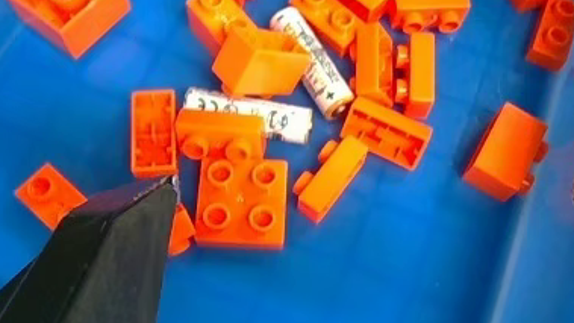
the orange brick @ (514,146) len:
3.3 cm
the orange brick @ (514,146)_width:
1.9 cm
